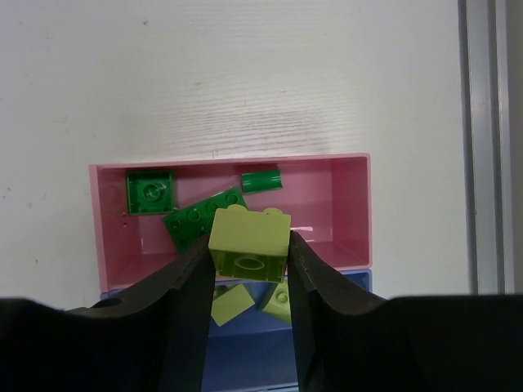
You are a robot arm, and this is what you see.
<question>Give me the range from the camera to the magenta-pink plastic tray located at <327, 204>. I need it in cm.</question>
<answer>approximately 27.1 centimeters</answer>
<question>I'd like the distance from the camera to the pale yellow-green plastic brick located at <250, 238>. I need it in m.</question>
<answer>approximately 0.129 meters</answer>
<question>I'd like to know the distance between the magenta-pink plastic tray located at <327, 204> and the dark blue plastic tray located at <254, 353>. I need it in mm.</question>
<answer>approximately 131 millimeters</answer>
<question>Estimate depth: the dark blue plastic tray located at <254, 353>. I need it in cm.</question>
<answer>approximately 24.4 centimeters</answer>
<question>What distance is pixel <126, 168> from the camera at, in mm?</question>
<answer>approximately 196 millimeters</answer>
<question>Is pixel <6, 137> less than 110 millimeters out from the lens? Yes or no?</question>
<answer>no</answer>
